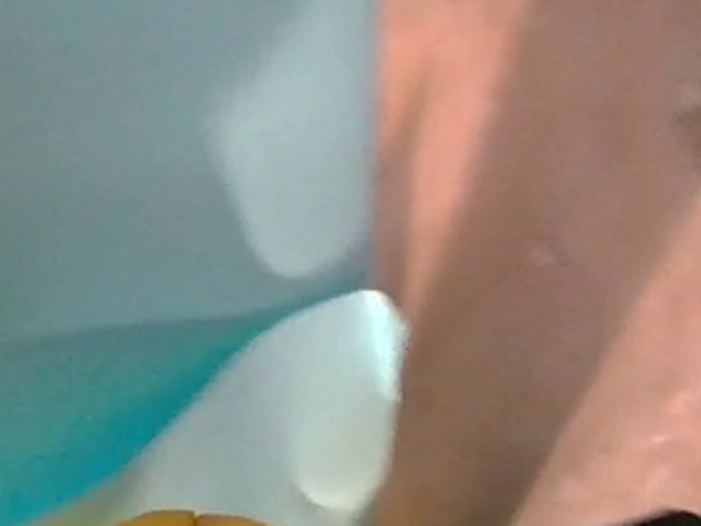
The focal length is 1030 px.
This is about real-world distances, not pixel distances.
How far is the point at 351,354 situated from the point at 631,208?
0.078 meters

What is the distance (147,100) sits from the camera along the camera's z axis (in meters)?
0.103

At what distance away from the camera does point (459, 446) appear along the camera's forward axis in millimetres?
171

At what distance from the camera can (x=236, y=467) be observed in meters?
0.129

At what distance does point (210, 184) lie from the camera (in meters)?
0.113

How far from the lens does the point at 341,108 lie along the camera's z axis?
4.98 inches

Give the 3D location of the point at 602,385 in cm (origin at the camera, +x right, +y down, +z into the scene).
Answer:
(4.7, 2.3, 20.7)

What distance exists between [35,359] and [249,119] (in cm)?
3.6

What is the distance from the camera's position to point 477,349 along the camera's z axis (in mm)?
168

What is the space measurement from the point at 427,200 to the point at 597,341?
0.068 metres

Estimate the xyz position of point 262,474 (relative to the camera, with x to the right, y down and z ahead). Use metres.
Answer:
(-0.012, 0.027, 0.133)

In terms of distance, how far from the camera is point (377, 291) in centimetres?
14.2

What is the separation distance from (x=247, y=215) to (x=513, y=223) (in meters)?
0.060

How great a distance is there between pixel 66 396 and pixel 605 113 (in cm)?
11.1

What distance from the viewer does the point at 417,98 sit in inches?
5.43

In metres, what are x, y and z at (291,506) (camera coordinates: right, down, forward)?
(-0.008, 0.032, 0.140)

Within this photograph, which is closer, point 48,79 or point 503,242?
point 48,79

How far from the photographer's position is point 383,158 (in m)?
0.136
